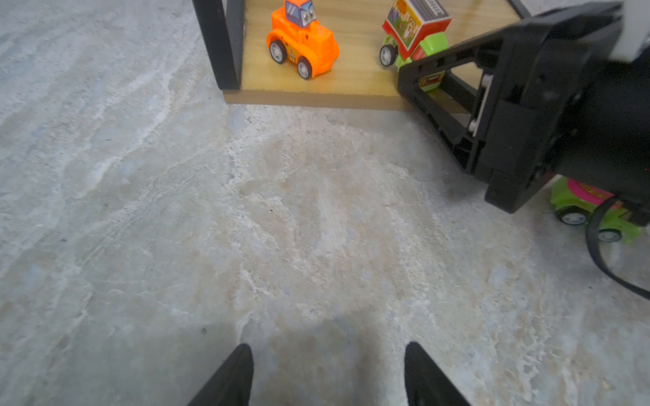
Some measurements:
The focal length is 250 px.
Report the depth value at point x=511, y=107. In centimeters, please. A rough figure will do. 10
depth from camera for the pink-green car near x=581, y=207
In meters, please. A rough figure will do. 0.15
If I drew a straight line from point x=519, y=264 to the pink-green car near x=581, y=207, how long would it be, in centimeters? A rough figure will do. 5
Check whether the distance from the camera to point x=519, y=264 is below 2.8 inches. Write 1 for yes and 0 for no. 0
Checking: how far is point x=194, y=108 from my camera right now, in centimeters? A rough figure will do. 17
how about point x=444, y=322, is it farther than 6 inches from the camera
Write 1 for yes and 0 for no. 0
